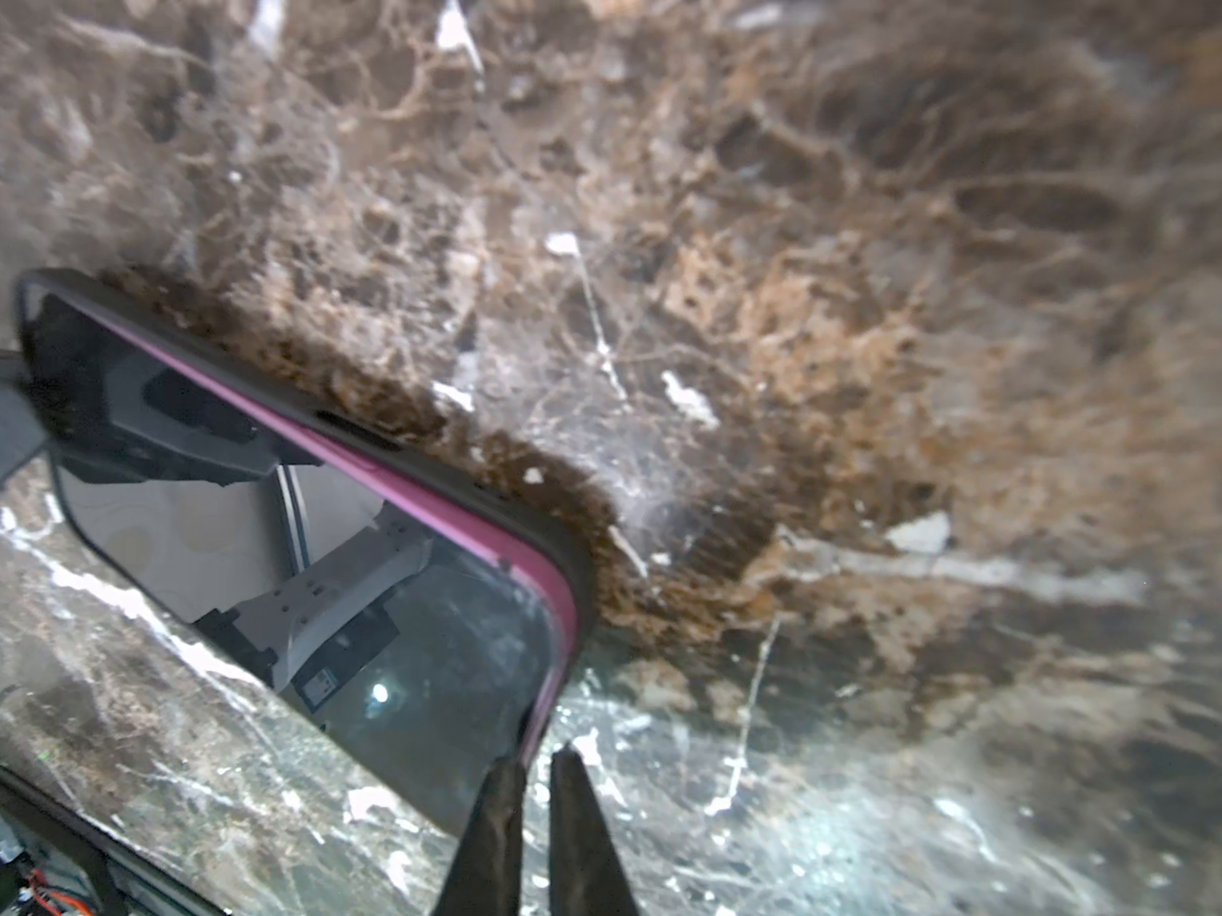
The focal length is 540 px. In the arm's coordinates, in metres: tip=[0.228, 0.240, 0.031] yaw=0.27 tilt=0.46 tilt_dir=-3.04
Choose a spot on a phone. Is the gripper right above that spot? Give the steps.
Phone: at (389, 592)
Spot straight below the gripper: (574, 701)
Error right in the image ≈ -0.033 m
Error up in the image ≈ 0.023 m
Image right, in the arm's axes = (cos(yaw), sin(yaw)) = (cos(0.27), sin(0.27)) = (0.964, 0.267)
Image up, in the arm's axes = (-sin(yaw), cos(yaw)) = (-0.267, 0.964)
Move = error right × image right + error up × image up = -0.033 × (0.964, 0.267) + 0.023 × (-0.267, 0.964) = (-0.038, 0.013) m
New position = tip + move = (0.228, 0.240) + (-0.038, 0.013) = (0.190, 0.253) m
Length of the move = √((-0.038)² + 0.013²) = 0.040 m
Lined up (within 0.02 m)? 0.040 ≥ 0.02, so no
